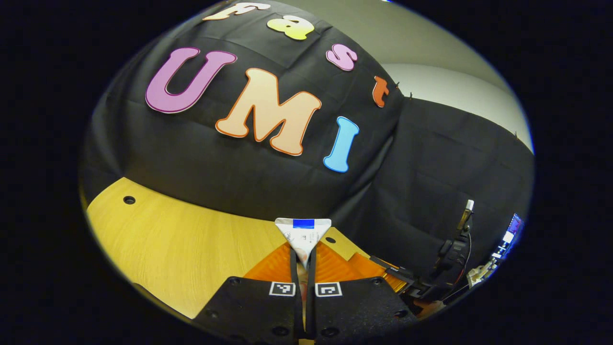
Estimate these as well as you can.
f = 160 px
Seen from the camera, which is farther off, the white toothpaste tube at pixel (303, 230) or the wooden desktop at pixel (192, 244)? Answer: wooden desktop
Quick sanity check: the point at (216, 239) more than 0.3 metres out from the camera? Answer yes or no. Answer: Yes.
